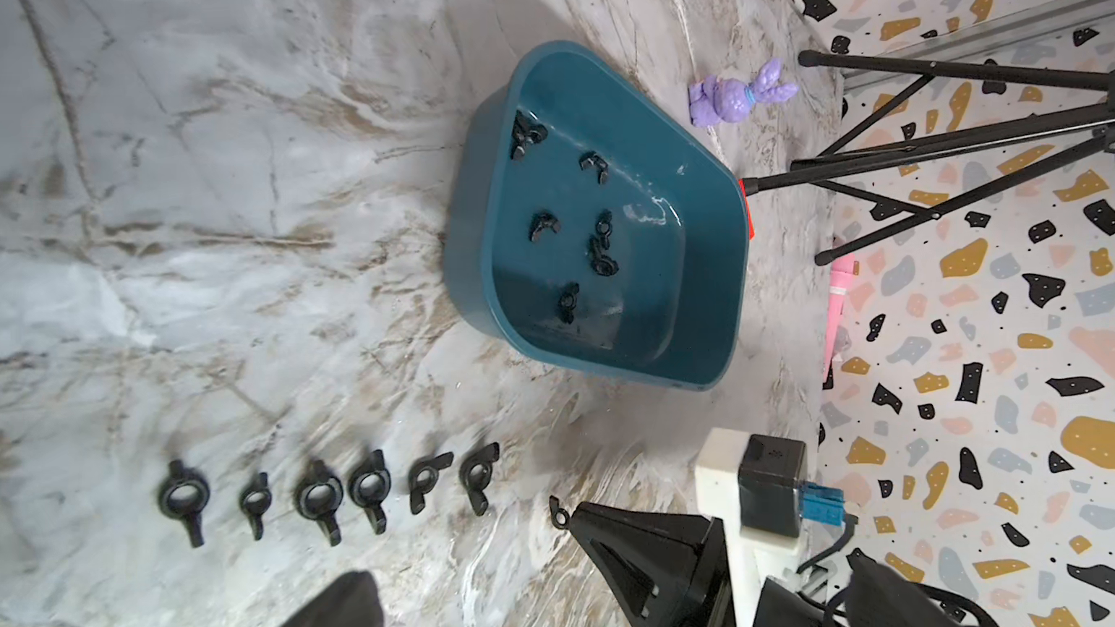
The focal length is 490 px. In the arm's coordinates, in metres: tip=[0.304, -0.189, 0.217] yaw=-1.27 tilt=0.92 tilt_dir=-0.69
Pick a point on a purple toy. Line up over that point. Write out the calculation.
Purple toy: pixel (722, 98)
Where the gripper would land: (298, 428)
Error right in the picture: about 0.305 m
Error up in the picture: about 0.221 m
Picture right, in the arm's axes = (cos(yaw), sin(yaw)) = (cos(-1.27), sin(-1.27)) = (0.296, -0.955)
Picture up, in the arm's axes = (-sin(yaw), cos(yaw)) = (0.955, 0.296)
Move = error right * picture right + error up * picture up = 0.305 * (0.296, -0.955) + 0.221 * (0.955, 0.296) = (0.301, -0.226) m
Target = tip + move = (0.304, -0.189) + (0.301, -0.226) = (0.605, -0.415) m
Length of the move = sqrt(0.301^2 + (-0.226)^2) = 0.376 m
Already lined up (within 0.02 m)? 0.376 >= 0.02, so no
